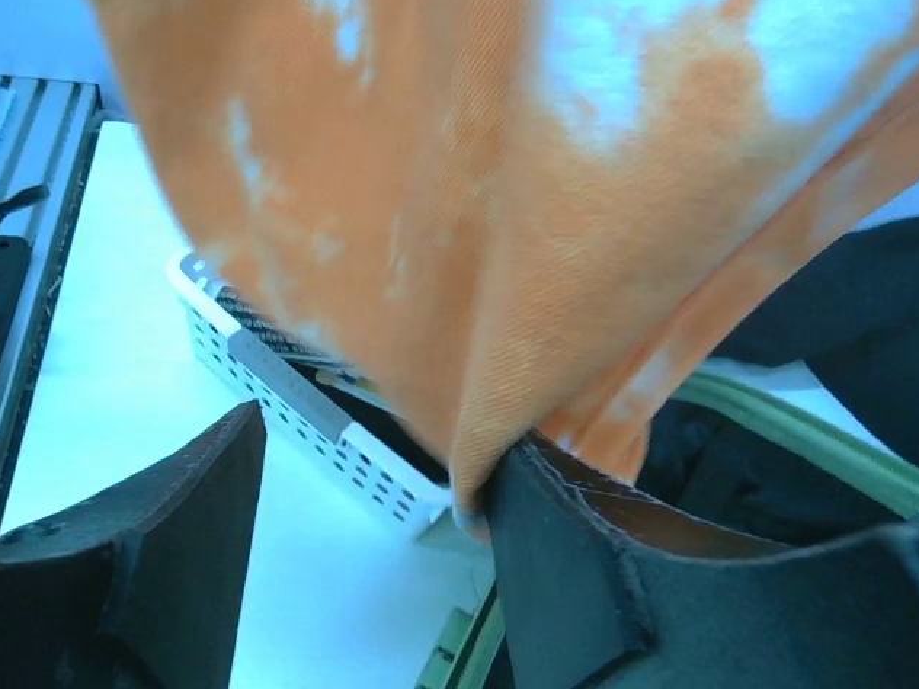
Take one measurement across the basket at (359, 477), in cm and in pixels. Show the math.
Actual span ~ 18.6 cm
Edges: (176, 289), (430, 525)
Span in pixels = sqrt((430 - 176)**2 + (525 - 289)**2) = 347 px
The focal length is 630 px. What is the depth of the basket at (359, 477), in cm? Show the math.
Distance = focal length * actual span / span in pixels = 630 * 18.6 / 347 = 33.8 cm
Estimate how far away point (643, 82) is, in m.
0.09
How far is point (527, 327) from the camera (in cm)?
10.6
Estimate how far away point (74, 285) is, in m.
0.43
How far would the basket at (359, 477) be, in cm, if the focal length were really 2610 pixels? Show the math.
Distance = focal length * actual span / span in pixels = 2610 * 18.6 / 347 = 139.9 cm
